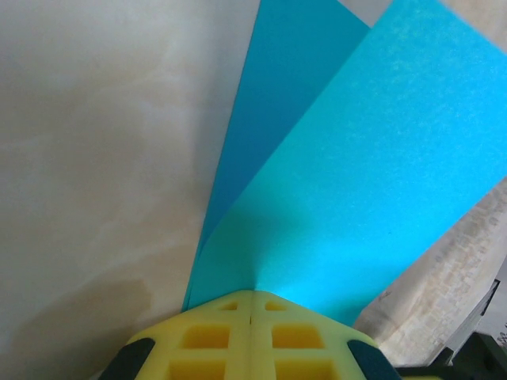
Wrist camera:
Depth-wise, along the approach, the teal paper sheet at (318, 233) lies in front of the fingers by 0.8 cm.
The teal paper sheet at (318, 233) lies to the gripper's right.
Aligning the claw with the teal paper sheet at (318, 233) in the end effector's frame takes 2.0 cm to the right and 2.1 cm up.
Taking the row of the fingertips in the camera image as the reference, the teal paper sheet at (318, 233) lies above it.
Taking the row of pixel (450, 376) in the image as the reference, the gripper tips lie above it.
